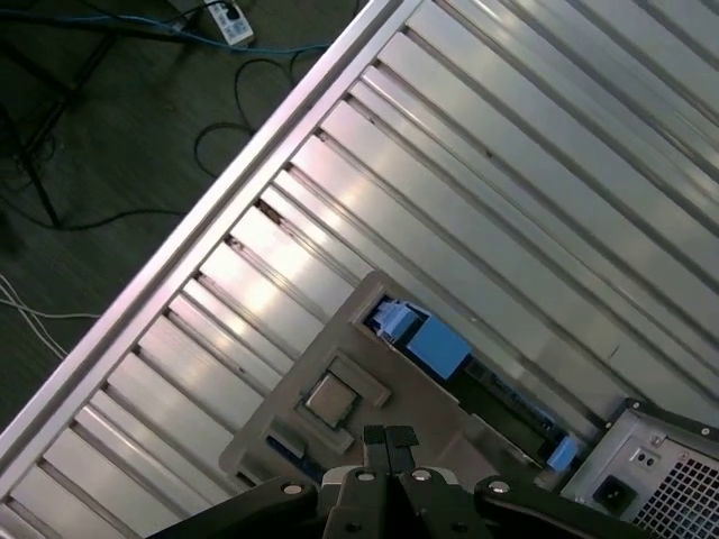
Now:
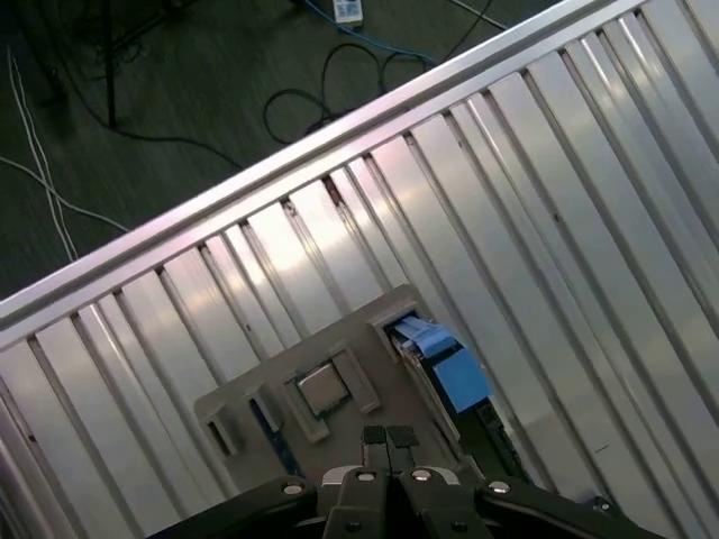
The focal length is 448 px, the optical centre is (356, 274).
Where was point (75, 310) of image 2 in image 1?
[72, 418]
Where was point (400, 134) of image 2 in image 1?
[311, 133]
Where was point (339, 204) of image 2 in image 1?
[281, 221]
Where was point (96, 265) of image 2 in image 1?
[74, 368]
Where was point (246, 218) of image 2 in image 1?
[198, 269]
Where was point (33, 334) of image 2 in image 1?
[40, 456]
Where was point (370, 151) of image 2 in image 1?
[289, 160]
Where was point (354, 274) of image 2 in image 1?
[323, 284]
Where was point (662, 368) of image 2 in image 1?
[640, 257]
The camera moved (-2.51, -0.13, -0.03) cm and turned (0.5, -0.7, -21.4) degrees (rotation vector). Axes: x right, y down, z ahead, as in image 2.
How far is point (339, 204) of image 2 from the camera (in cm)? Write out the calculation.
Same point in image 1: (281, 221)
Lens distortion: small
With the camera's turn undone = (281, 221) rotated by (-0.5, 0.7, 21.4) degrees = (310, 202)
Parallax in x = 310 - 339 = -29 px
Pixels from centre = 310 - 356 = -46 px
Depth = (focal length * move right - pixels from centre * move ahead) / parallax = (448 * (-2.51) - (-46) * (-0.03)) / (-29) = (-1124.48 - 1.38) / (-29) = -1125.86 / (-29) = 38.8 cm
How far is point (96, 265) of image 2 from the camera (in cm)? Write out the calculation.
Same point in image 1: (74, 368)
Lens distortion: small
With the camera's turn undone = (74, 368) rotated by (-0.5, 0.7, 21.4) degrees = (66, 264)
Parallax in x = 66 - 96 = -30 px
Pixels from centre = 66 - 356 = -290 px
Depth = (focal length * move right - pixels from centre * move ahead) / parallax = (448 * (-2.51) - (-290) * (-0.03)) / (-30) = (-1124.48 - 8.7) / (-30) = -1133.18 / (-30) = 37.8 cm
